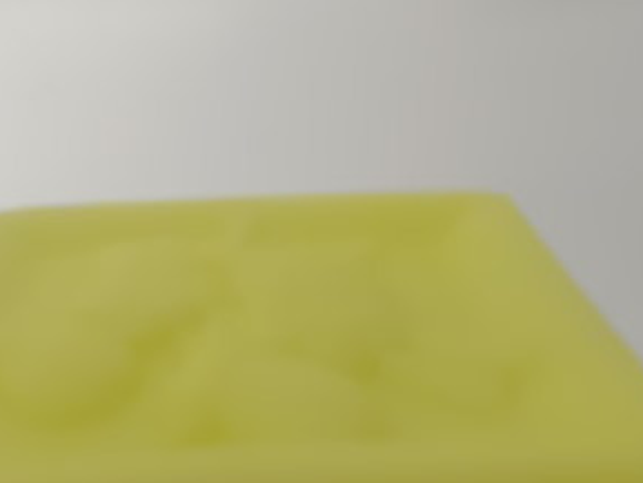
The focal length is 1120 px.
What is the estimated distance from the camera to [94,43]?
0.283 meters

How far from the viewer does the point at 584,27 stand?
288mm

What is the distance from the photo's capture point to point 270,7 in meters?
0.282

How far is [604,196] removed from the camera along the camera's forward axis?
30.3cm

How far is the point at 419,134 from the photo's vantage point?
295 millimetres

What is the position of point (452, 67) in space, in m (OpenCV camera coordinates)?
(0.034, -0.045, 0.290)

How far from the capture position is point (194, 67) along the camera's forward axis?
286mm

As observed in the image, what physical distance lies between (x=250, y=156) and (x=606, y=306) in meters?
0.105

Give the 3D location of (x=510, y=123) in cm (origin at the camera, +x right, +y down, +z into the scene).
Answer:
(4.9, -3.1, 29.6)

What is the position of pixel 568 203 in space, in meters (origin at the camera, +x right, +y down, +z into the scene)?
(0.065, -0.010, 0.303)

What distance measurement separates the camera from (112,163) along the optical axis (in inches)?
11.57

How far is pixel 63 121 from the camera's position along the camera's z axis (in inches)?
11.39

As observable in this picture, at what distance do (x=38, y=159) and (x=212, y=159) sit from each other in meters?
0.046

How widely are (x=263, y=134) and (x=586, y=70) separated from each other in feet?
0.277

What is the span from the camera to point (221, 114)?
291mm

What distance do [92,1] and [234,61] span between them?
0.039 meters
